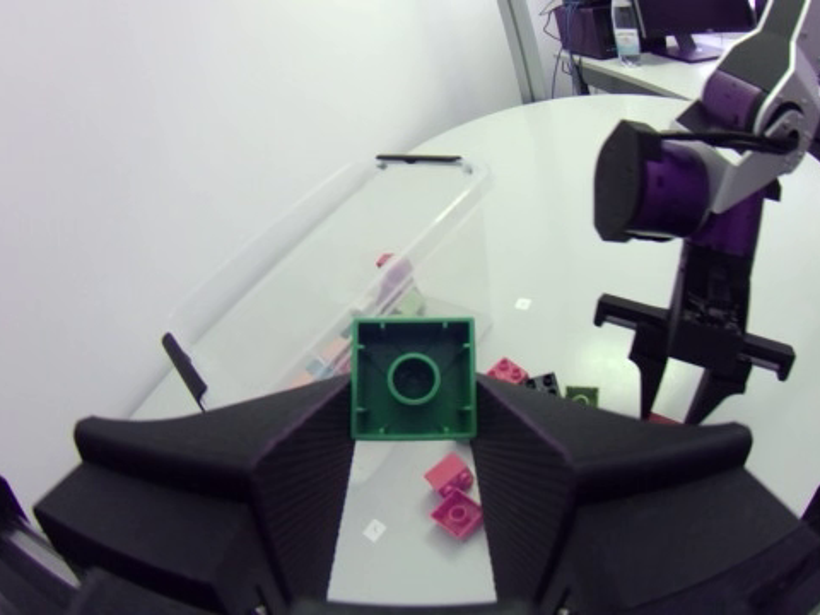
The green duplo brick at [412, 351] sits 9.9cm from the camera.
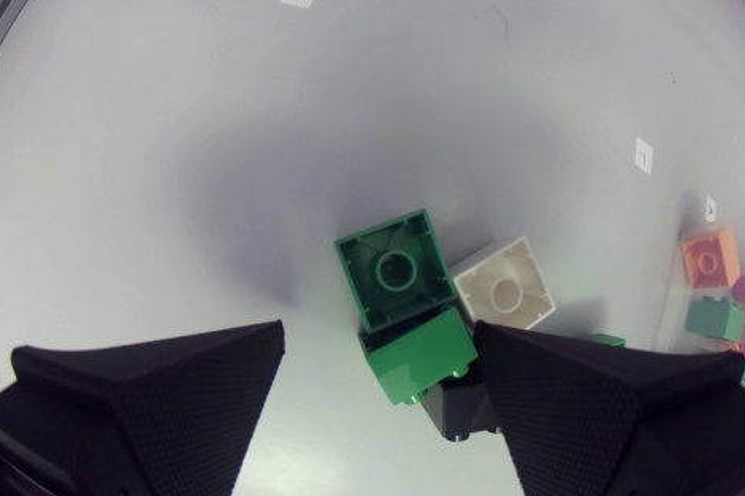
The green brick at [420, 352] sits 10.5cm from the camera.
